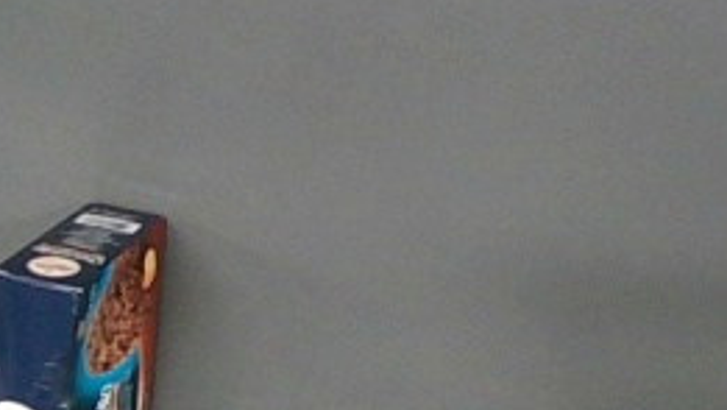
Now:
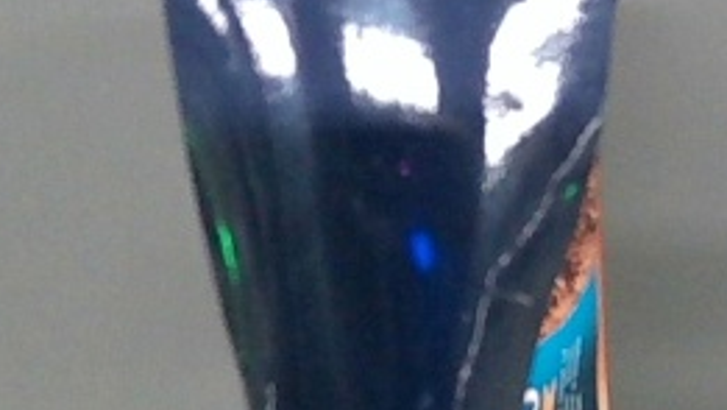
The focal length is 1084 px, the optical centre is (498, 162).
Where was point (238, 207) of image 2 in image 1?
moved
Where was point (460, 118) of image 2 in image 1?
out of view
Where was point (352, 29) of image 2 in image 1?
out of view
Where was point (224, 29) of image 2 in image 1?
out of view
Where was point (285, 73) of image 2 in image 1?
out of view
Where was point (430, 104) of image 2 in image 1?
out of view
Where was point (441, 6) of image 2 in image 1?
out of view
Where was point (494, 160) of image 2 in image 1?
out of view
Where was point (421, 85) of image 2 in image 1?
out of view
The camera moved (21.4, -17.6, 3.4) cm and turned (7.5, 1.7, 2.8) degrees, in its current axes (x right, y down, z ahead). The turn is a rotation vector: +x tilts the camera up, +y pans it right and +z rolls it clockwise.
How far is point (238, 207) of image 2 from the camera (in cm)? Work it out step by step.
Match in image 1: it moved, so can't triangulate
Depth by eye: about 10.4 cm
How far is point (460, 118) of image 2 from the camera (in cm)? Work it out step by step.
Match in image 1: out of view, so can't triangulate
Depth by eye: about 10.0 cm
